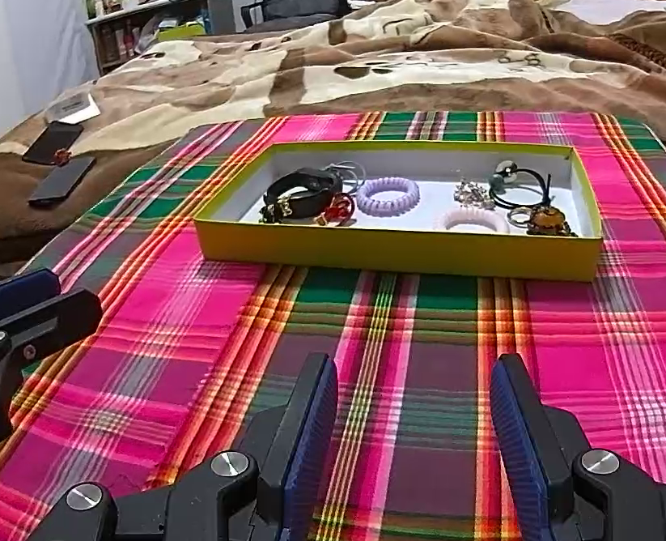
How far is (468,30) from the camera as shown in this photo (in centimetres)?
115.8

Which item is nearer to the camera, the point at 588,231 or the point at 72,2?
the point at 588,231

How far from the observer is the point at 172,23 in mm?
2290

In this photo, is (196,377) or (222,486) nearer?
(222,486)

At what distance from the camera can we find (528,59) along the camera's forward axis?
0.998 metres

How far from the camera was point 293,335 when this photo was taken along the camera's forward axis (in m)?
0.288

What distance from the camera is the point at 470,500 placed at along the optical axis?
183 millimetres

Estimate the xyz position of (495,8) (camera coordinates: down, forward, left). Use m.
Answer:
(-0.794, 1.299, -0.471)

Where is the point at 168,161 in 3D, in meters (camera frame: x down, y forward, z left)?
(-0.125, 0.559, 0.197)

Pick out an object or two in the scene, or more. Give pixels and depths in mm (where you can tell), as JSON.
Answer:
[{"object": "yellow tray", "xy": [398, 259], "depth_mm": 315}, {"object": "bench", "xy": [641, 348], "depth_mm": 231}, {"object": "bed", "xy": [414, 57]}]

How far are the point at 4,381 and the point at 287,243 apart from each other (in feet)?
0.742

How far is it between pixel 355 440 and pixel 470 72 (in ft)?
2.879

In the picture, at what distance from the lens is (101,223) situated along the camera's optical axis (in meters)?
0.448

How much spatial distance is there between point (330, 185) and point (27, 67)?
209.8 centimetres

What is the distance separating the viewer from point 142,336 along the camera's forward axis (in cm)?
30.4

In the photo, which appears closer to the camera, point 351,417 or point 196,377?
point 351,417

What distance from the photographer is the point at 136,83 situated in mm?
1128

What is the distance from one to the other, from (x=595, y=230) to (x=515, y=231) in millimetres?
65
